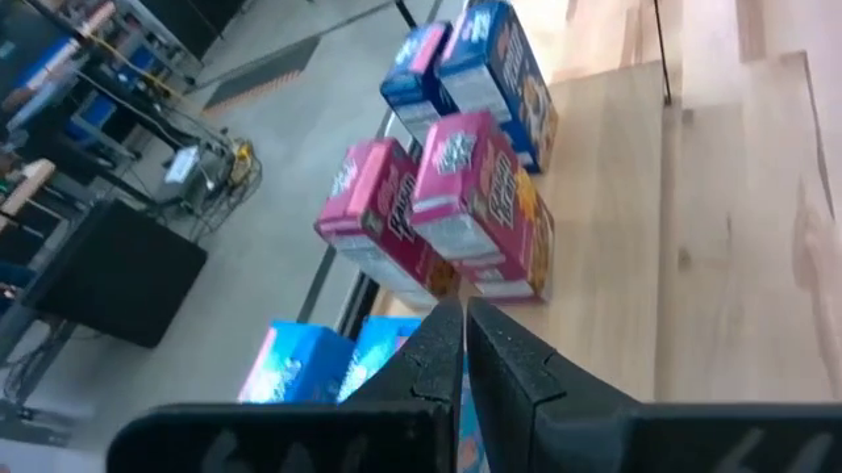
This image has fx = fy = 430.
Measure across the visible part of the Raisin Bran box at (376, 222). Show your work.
Real size ≈ 12.0 cm
Edge pixels: (351, 149), (403, 300)
Size in pixels = √((403 − 351)² + (300 − 149)²) = 160 px
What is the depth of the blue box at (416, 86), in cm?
34.2
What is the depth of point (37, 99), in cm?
261.7
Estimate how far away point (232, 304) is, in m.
2.150
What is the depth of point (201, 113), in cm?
416.0
